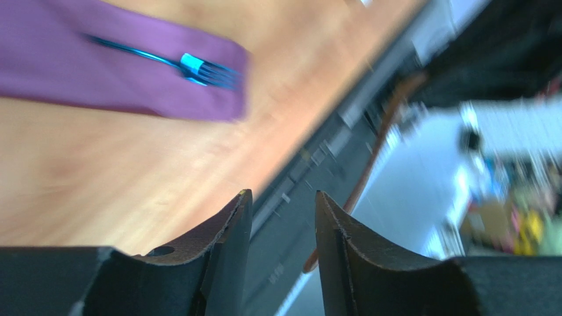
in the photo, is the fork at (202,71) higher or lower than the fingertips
Higher
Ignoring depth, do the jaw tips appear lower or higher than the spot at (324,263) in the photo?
Higher
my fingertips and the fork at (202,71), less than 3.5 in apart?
No
